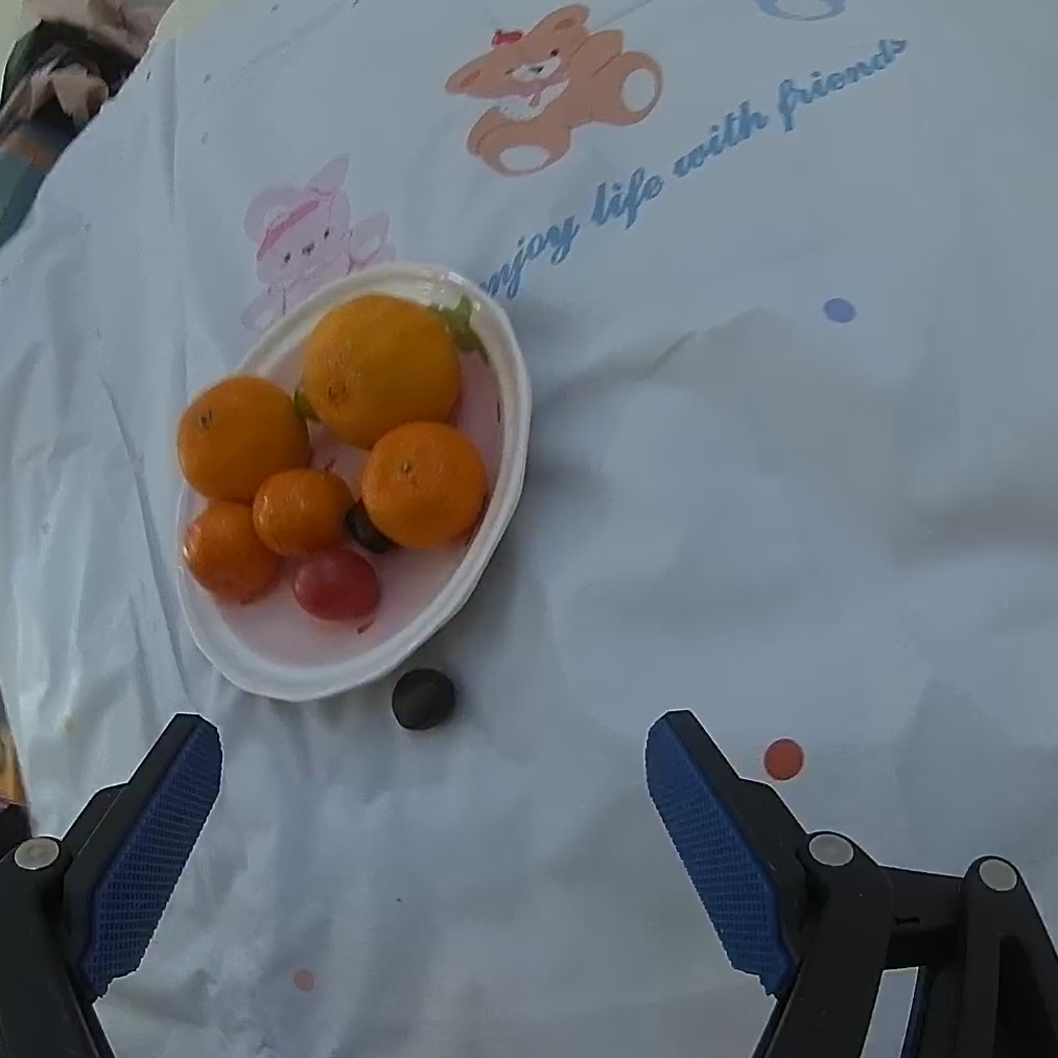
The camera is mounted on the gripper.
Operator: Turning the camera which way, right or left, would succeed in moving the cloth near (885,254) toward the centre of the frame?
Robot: right
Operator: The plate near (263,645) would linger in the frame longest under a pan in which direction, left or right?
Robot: left
